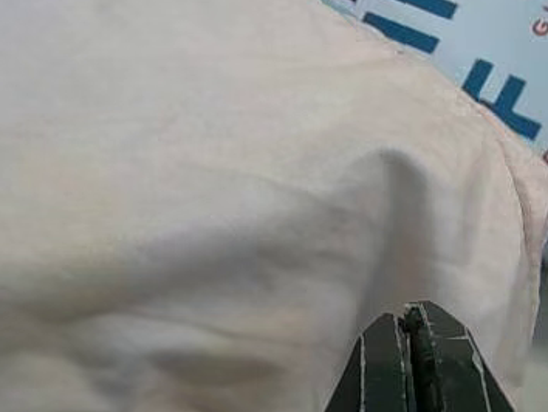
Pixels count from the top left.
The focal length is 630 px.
Which has the larger distance to the camera, the spot at pixel (465, 250) or the spot at pixel (438, 31)? Answer in a sentence. -> The spot at pixel (438, 31) is deeper.
Need depth of the spot at pixel (414, 140) from the camera. Measure in cm. Answer in a sentence. -> The camera is 16.3cm from the spot at pixel (414, 140).
Let me know the depth of the spot at pixel (530, 158). Measure in cm. Answer in a sentence. -> That's 18.1cm.
whats closer to the camera the spot at pixel (104, 206) or the spot at pixel (271, 98)
Answer in a sentence. -> The spot at pixel (104, 206) is nearer the lens.
For this image, determine the depth of the spot at pixel (129, 164). Measure in cm. Tell me briefly. -> 13.9cm from the camera.
How much distance lies between the spot at pixel (414, 140) and the spot at pixel (129, 164), point to point in cm? Tell me briefly. -> Looks like 7.1cm.
